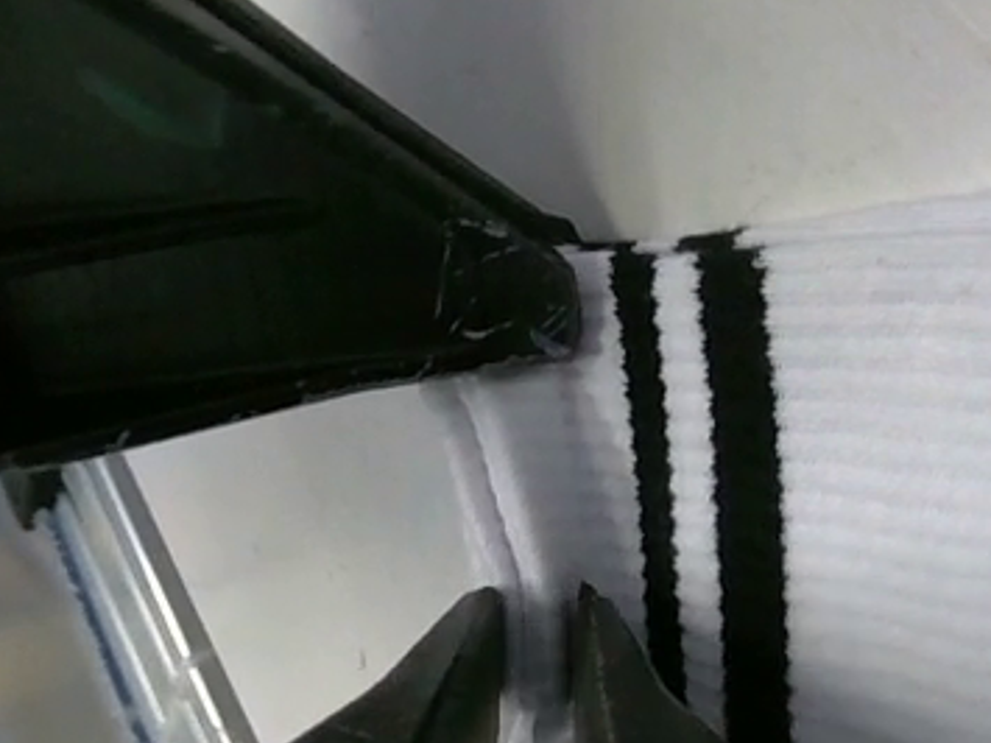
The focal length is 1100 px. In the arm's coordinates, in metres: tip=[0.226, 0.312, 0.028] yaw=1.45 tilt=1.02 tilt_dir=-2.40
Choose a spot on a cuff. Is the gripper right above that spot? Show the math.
Cuff: pixel (707, 493)
Where the gripper would land: (629, 590)
Error right in the image ≈ 0.014 m
Error up in the image ≈ 0.019 m
Image right, in the arm's axes = (cos(yaw), sin(yaw)) = (cos(1.45), sin(1.45)) = (0.121, 0.993)
Image up, in the arm's axes = (-sin(yaw), cos(yaw)) = (-0.993, 0.121)
Move = error right · image right + error up · image up = 0.014 · (0.121, 0.993) + 0.019 · (-0.993, 0.121) = (-0.017, 0.016) m
Goal = tip + move = (0.226, 0.312) + (-0.017, 0.016) = (0.209, 0.328) m
Distance to move = √((-0.017)² + 0.016²) = 0.023 m
Lined up (within 0.02 m)? 0.023 ≥ 0.02, so no
